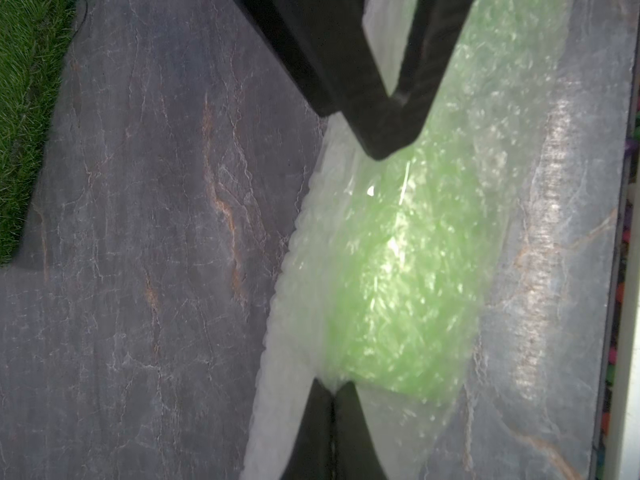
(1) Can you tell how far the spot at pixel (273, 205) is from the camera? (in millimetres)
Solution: 219 millimetres
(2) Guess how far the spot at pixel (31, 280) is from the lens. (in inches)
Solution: 13.1 inches
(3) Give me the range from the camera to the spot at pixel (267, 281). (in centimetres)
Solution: 22.0 centimetres
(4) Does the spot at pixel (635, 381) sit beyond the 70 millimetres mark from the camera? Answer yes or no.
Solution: yes
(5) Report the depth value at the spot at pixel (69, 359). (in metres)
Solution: 0.305 metres
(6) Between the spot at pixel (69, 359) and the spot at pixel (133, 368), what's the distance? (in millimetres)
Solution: 98 millimetres
